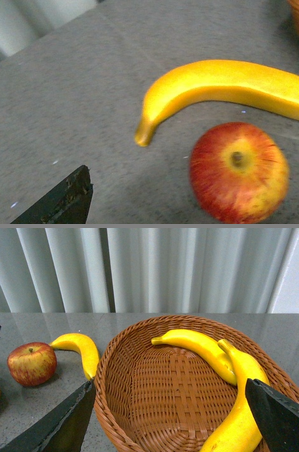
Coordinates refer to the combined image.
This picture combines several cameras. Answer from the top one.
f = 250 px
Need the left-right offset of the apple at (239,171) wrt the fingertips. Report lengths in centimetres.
3.7 cm right
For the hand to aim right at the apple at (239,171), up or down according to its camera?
down
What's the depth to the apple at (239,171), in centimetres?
about 16.2 cm
